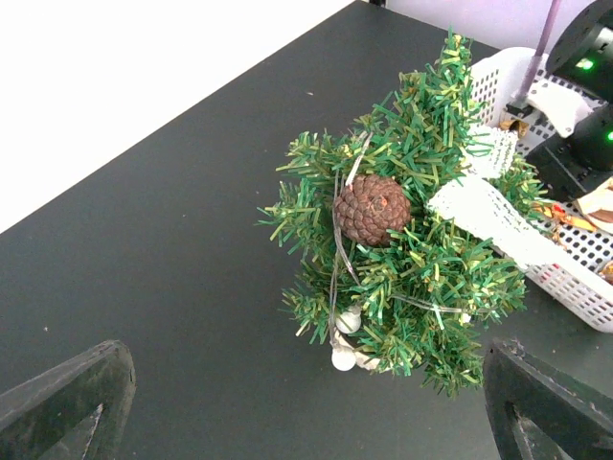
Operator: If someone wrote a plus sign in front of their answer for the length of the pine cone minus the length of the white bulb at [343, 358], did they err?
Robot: No.
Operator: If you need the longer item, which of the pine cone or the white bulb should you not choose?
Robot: The white bulb.
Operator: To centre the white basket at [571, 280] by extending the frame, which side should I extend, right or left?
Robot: Right.
